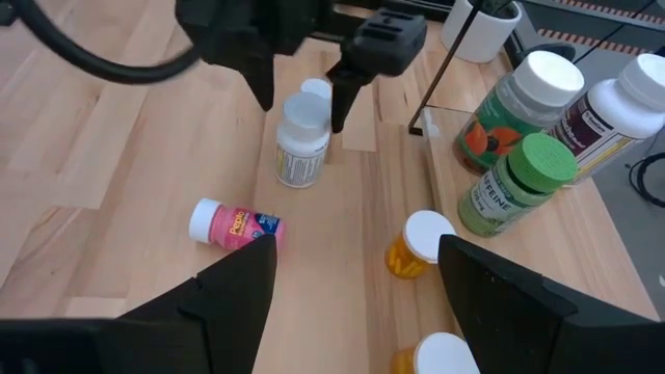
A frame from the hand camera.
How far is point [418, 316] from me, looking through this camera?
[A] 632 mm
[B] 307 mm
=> B
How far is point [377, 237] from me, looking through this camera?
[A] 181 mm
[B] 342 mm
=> B
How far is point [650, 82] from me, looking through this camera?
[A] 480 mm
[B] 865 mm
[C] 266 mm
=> C
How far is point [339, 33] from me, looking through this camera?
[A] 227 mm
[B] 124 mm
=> A
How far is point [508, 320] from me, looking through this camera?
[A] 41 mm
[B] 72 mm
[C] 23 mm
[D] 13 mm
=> B
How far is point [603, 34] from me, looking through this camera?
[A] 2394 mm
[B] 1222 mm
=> A
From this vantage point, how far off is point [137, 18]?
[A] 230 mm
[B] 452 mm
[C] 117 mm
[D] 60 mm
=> B
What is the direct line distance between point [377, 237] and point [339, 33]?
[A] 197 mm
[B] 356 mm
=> A
